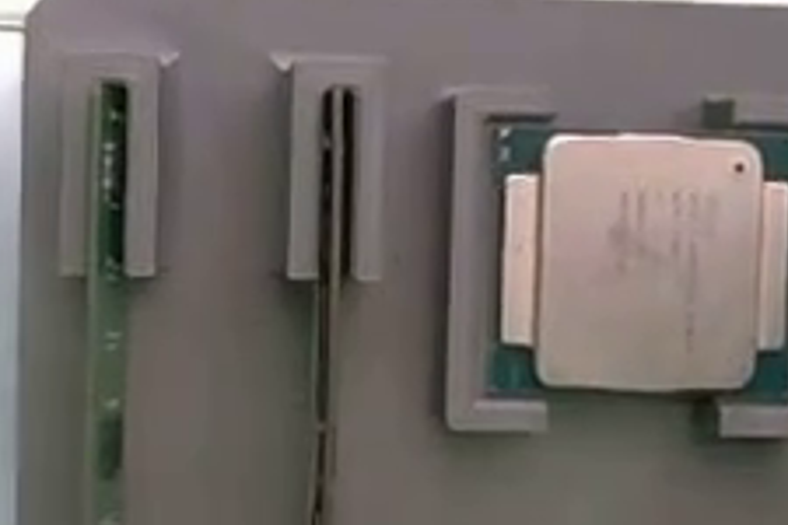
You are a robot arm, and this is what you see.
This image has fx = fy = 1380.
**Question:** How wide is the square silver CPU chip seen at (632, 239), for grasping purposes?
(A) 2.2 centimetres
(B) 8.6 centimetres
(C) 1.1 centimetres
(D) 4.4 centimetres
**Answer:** (D)

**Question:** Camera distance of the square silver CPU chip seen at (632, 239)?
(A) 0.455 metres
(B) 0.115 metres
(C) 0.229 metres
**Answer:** (C)

